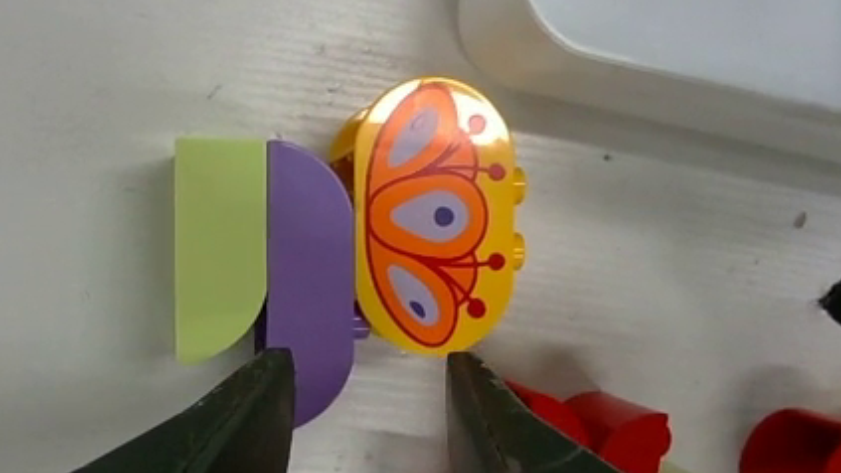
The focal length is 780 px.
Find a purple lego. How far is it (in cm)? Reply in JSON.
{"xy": [307, 318], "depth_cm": 16.8}
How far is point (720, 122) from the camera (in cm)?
21.3
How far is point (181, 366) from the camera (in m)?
0.191
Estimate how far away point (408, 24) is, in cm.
20.4
